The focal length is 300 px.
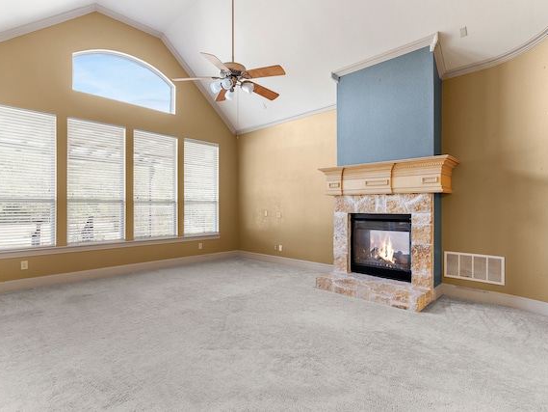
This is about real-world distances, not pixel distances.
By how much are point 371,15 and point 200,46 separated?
3229mm

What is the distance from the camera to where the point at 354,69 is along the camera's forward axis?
4.70 metres

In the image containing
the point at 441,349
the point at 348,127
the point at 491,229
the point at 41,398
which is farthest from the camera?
the point at 348,127

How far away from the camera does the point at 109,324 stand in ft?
10.2

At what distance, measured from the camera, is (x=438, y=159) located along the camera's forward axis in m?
3.75

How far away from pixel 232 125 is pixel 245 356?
5.80 m

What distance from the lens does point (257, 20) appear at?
4.72 m

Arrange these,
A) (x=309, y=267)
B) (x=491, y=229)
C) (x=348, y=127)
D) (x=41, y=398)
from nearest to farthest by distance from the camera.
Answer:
(x=41, y=398) < (x=491, y=229) < (x=348, y=127) < (x=309, y=267)

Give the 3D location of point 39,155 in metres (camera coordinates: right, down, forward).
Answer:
(-3.60, -0.77, 4.57)

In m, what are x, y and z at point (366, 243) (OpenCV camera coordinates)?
(1.41, 0.57, 4.66)

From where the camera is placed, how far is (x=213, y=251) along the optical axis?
6.92 metres

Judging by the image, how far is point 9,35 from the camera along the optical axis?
424 cm

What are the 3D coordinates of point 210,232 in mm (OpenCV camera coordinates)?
(-1470, 600, 6950)

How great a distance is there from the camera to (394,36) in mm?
4052

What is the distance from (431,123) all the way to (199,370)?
3854 millimetres

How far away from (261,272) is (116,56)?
4.81 meters

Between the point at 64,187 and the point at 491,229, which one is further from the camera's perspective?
the point at 64,187

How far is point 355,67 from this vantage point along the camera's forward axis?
15.3 feet

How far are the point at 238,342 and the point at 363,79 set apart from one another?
4.02m

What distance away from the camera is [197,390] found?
2004 millimetres

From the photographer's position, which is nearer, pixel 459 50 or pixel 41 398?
pixel 41 398

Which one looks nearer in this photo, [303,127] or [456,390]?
[456,390]

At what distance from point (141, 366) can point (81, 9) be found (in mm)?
5598
